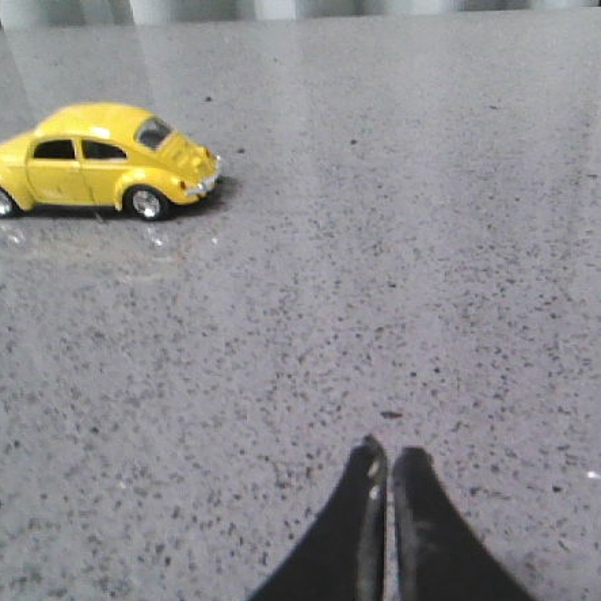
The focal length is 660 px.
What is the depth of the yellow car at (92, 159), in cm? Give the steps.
Physical size ≈ 4.6 cm
Opposite edges: (92, 205), (94, 104)
Size in pixels = √((94 − 92)² + (205 − 104)²) = 101 px
Depth = focal length × physical size / size in pixels = 660 × 4.6 / 101 = 30.1 cm
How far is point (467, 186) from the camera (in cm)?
31.0
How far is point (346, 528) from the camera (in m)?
0.09
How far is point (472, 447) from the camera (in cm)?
18.0
